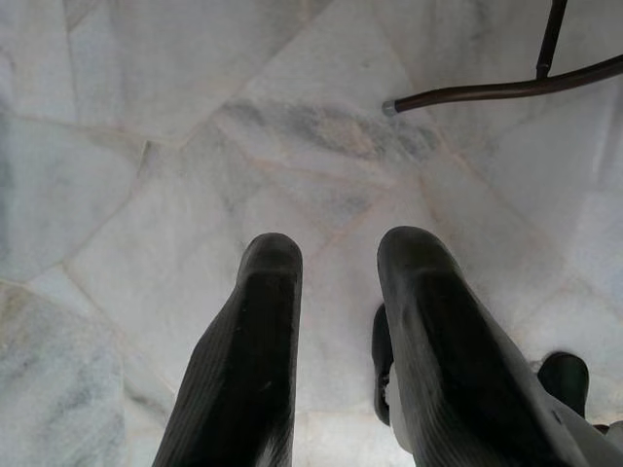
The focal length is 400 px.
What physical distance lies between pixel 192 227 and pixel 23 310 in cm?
34.9

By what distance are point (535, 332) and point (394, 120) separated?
1.368ft

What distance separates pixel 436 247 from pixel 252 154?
63.0cm

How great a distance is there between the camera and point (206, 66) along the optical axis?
0.72m

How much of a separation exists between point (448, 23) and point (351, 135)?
0.838ft

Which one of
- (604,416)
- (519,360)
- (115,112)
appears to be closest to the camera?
(519,360)

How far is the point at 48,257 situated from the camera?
2.368 ft

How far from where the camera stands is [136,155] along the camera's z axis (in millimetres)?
722

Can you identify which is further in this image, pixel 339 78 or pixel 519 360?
pixel 339 78

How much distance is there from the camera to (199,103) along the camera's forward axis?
2.354 feet

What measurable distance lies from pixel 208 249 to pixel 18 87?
519 millimetres

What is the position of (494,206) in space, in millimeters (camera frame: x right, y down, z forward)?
(298, -42, 653)

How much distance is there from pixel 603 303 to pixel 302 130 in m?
0.57

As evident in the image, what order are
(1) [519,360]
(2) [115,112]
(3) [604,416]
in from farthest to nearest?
(2) [115,112], (3) [604,416], (1) [519,360]

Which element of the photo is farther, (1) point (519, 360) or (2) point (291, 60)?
(2) point (291, 60)

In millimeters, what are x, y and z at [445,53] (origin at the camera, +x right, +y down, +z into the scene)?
(225, -305, 677)

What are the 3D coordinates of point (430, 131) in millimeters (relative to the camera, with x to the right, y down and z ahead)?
(197, -170, 670)

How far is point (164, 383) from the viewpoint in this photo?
0.68 m

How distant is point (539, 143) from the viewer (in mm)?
654

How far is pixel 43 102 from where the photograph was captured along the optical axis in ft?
2.52

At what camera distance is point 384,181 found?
0.67 meters

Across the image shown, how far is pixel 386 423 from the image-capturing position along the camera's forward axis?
641mm
